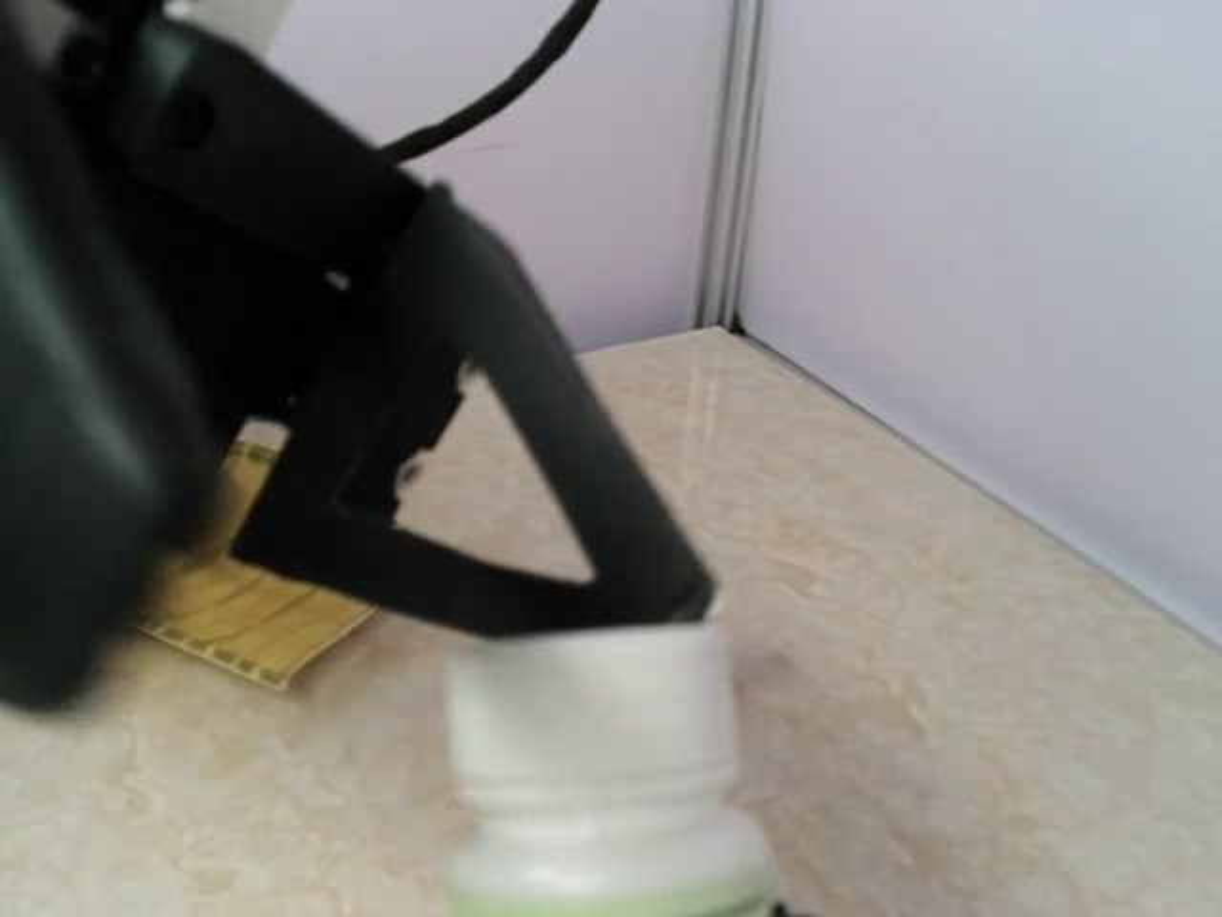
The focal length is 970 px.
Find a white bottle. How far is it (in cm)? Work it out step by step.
Location: (592, 740)
Edge pixels: (455, 769), (737, 769)
Size in the image = 737 - 455 = 282 px
Physical size ≈ 2.3 cm
Distance = focal length * physical size / size in the image = 970 * 2.3 / 282 = 7.9 cm
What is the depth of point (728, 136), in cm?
87.6
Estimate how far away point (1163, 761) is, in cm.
46.8
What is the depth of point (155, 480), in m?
0.041
